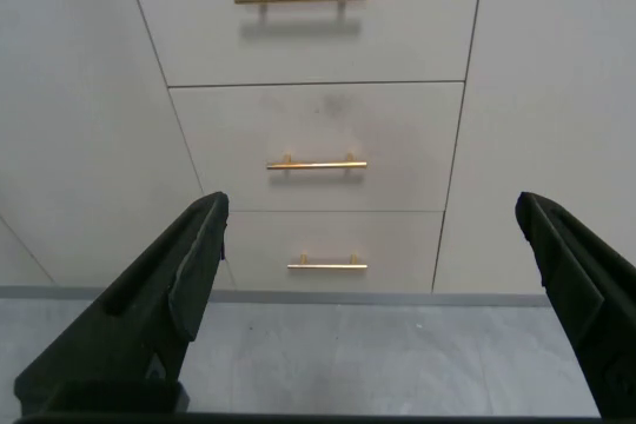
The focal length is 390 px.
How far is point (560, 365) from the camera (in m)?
0.763
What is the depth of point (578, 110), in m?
0.531
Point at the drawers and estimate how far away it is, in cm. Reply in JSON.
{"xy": [318, 130], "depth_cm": 56.5}
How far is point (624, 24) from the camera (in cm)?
45.7
